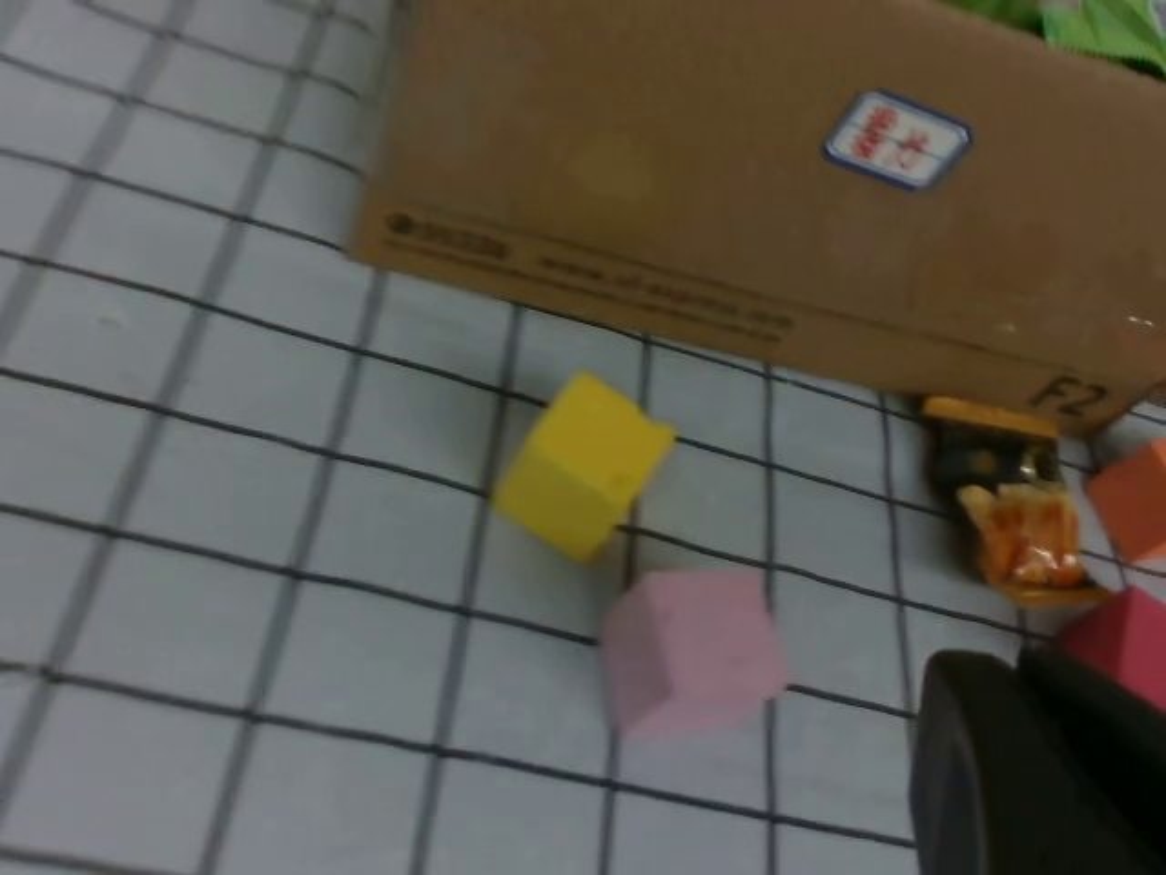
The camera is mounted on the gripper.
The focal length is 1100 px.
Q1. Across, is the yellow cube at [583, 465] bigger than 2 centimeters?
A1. yes

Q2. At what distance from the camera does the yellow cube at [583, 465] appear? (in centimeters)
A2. 31 centimeters

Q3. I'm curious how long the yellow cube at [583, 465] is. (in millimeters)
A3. 50 millimeters

